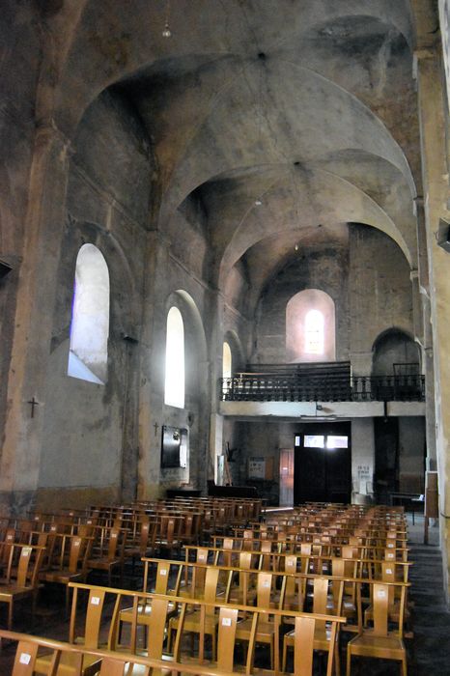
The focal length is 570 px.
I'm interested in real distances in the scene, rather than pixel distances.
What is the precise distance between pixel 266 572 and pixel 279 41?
13.0 m

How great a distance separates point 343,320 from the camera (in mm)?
25734

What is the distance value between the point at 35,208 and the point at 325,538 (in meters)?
8.07

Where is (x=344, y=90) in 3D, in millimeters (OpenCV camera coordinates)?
(3023, -6279, 14477)

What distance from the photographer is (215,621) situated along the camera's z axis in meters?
4.50

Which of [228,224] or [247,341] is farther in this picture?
[247,341]

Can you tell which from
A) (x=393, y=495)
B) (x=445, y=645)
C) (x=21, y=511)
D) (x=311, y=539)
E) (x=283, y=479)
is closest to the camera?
(x=445, y=645)

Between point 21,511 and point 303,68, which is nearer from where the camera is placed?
point 21,511

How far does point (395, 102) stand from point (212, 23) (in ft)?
15.9

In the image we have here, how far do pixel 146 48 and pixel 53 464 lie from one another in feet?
31.9

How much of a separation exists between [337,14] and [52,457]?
1147 centimetres

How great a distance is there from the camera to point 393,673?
16.1 feet

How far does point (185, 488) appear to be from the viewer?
723 inches

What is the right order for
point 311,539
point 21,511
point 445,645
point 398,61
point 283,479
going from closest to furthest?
1. point 445,645
2. point 311,539
3. point 21,511
4. point 398,61
5. point 283,479

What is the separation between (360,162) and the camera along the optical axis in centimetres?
1877

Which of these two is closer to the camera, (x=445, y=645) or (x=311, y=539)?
(x=445, y=645)

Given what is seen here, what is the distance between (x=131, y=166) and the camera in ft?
51.6

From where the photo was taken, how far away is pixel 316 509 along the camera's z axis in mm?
13852

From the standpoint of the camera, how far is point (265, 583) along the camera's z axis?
4562mm

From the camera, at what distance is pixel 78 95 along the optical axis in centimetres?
1220

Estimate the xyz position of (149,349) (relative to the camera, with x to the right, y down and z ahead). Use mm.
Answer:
(-2134, 313, 16078)

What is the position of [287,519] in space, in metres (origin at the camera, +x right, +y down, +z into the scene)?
(1.10, 3.19, 10.05)

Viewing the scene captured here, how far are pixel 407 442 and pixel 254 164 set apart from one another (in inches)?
481
